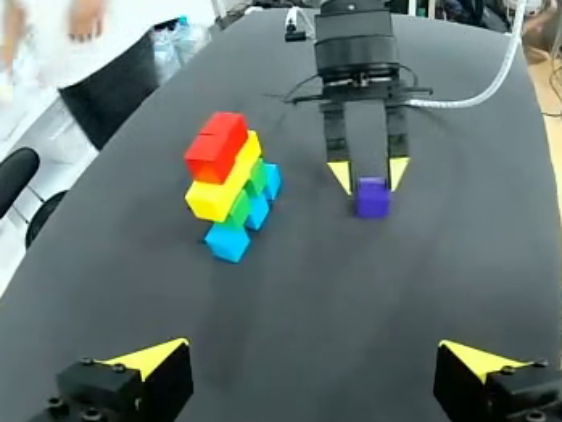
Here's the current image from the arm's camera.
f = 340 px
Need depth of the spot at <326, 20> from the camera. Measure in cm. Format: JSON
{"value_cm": 26.5}
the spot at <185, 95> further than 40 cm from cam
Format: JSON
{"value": true}
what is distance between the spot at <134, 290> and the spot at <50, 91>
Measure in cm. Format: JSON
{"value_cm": 147.9}
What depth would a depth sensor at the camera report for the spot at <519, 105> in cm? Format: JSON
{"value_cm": 42.3}
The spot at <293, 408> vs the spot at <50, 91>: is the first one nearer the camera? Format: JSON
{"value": true}
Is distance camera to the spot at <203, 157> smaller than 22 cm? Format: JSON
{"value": false}
